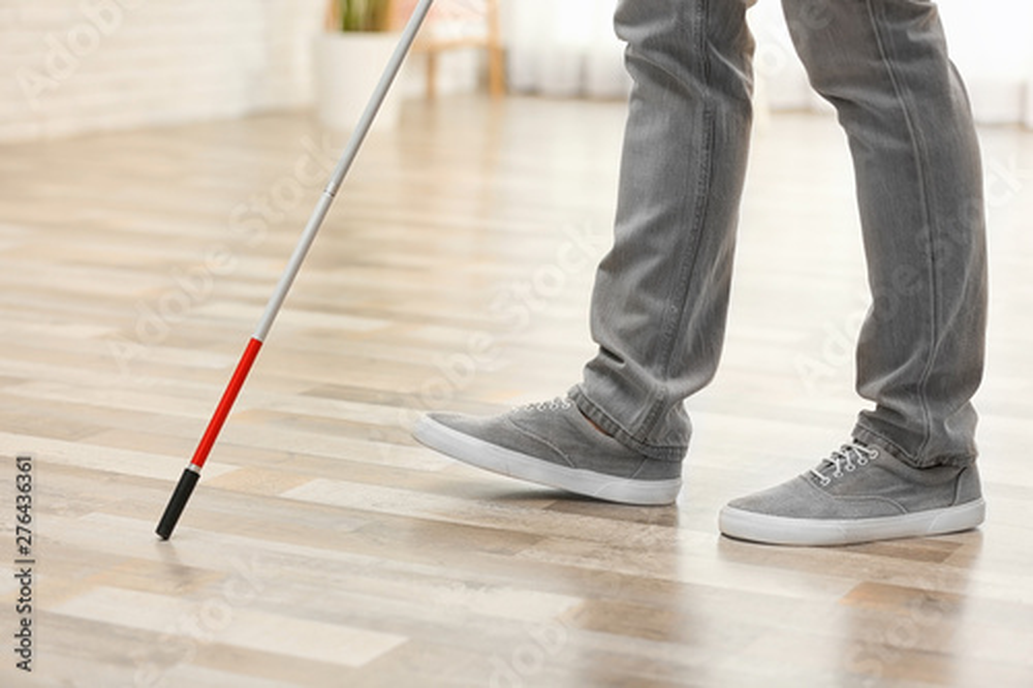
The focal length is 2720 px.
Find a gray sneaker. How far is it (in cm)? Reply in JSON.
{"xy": [552, 453], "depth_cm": 287.7}
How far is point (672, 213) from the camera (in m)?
2.810
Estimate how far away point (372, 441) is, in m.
3.131
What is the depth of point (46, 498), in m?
2.849
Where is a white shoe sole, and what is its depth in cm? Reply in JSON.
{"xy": [544, 470], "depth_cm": 288.1}
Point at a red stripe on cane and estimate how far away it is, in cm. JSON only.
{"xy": [226, 403], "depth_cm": 273.3}
